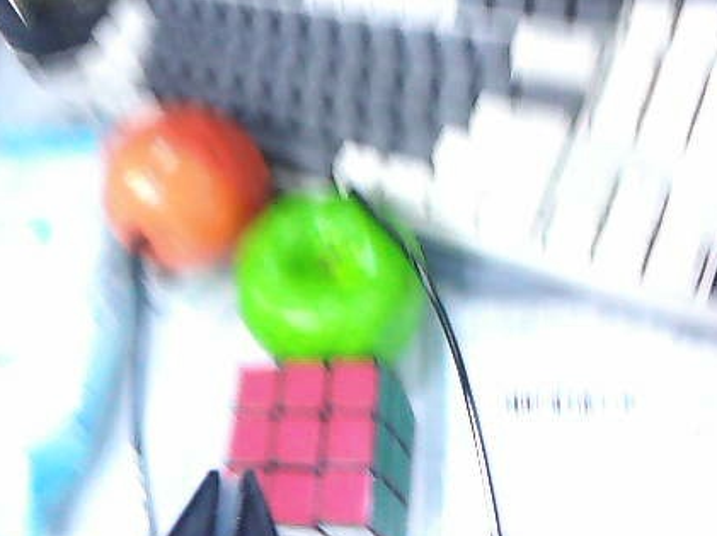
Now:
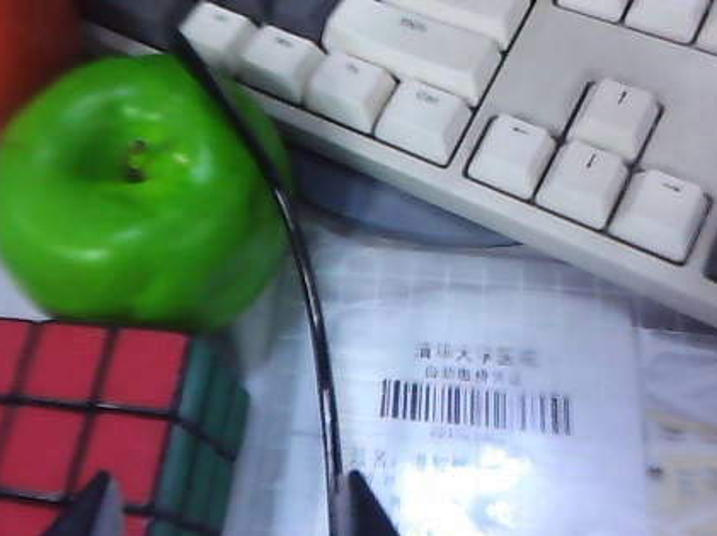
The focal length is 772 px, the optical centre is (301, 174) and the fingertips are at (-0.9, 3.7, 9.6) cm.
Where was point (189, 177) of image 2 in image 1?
[364, 269]
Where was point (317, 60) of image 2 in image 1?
[431, 183]
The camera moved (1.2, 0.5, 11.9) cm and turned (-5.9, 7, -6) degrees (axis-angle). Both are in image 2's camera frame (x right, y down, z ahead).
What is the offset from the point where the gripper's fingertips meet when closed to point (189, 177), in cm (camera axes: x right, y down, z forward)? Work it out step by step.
Match in image 1: (364, 269)
Lens distortion: small
Corrected for the turn = (364, 269) rotated by (5.9, -7, 6) degrees = (263, 190)
Disparity in x = 263 - 189 = 74 px
Pixels from centre = 263 - 301 = -38 px
Depth = (focal length * move right - pixels from centre * move ahead) / disparity = (772 * 1.2 - (-38) * 11.9) / 74 = (926.4 - (-452.2)) / 74 = 1378.6 / 74 = 18.6 cm
Right of the camera = (x - centre x) * depth / focal length = (189 - 301) * 18.6 / 772 = -2.7 cm
Down from the camera = (y - centre y) * depth / focal length = (177 - 174) * 18.6 / 772 = 0.1 cm
From the fingertips = (right, down, depth) - fingertips = (-2.7, 0.1, 18.6) - (-0.9, 3.7, 9.6) = (-1.8, -3.6, 9.0) cm
If I closed now, would that point be between the fingertips? no
